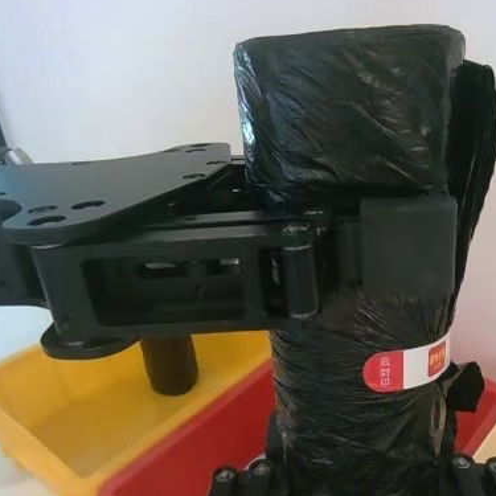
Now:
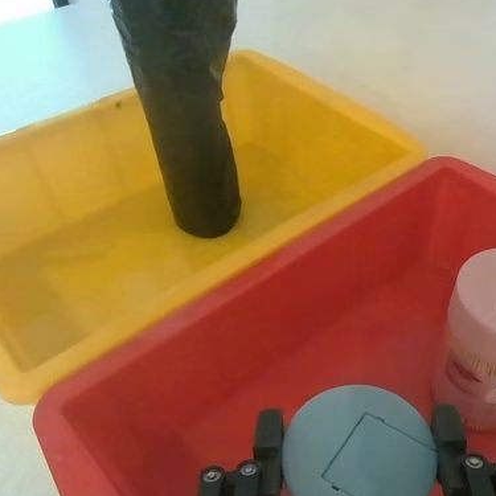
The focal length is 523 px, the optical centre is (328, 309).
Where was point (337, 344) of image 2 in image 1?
hidden
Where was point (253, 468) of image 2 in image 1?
on the gripper
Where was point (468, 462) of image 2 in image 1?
on the gripper
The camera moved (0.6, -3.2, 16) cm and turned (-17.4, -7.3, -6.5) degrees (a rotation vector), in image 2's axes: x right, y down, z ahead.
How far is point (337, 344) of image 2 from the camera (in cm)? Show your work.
Same point in image 1: hidden, so can't triangulate
Estimated depth ≈ 33.0 cm
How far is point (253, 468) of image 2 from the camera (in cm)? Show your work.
Same point in image 1: it moves with the camera, so can't triangulate
Estimated depth ≈ 15.0 cm
